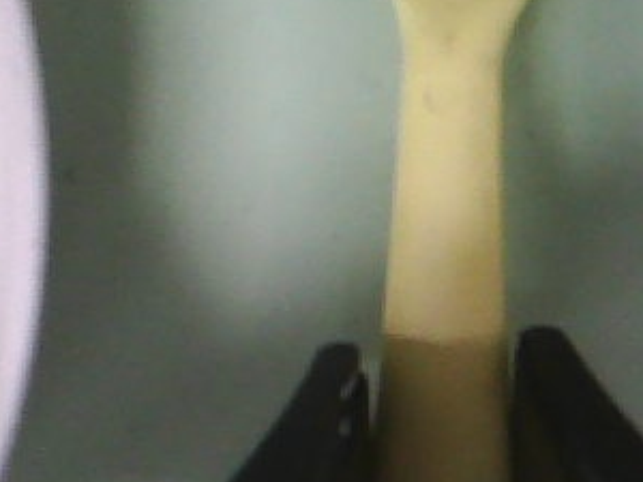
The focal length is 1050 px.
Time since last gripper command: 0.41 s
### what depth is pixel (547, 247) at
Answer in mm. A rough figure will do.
133 millimeters

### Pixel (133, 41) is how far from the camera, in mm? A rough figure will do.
133 millimeters

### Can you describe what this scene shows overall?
A long pale-yellow object, widening at the top like a utensil handle, runs up from the bottom edge with a dark gripper finger on each side. It is over a blurry grey-green surface, and the curved edge of something pale pinkish-white shows at the left.

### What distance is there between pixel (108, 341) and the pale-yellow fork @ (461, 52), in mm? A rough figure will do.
57 millimeters

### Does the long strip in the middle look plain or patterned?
Mostly plain, with faint smudges

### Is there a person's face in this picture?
No, there is no face in the picture.

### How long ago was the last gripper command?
The last gripper command was 0.41 s ago.

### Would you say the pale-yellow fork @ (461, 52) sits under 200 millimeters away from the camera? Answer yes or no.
Yes

